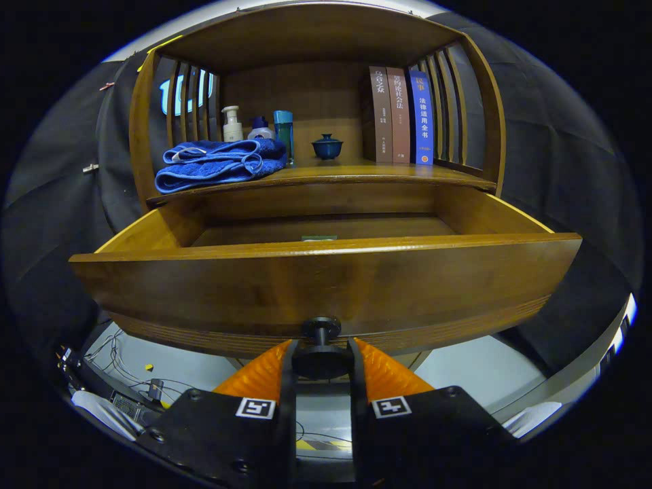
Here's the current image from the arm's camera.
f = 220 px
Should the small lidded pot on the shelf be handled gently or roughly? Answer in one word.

Gently

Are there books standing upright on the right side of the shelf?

Yes, there are.

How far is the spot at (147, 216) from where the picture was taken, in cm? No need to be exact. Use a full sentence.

In this image, the depth of the spot at (147, 216) is roughly 24 centimetres.

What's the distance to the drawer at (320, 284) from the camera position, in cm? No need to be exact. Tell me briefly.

The camera depth at the drawer at (320, 284) is 12 centimetres.

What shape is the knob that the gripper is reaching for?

The knob looks round.

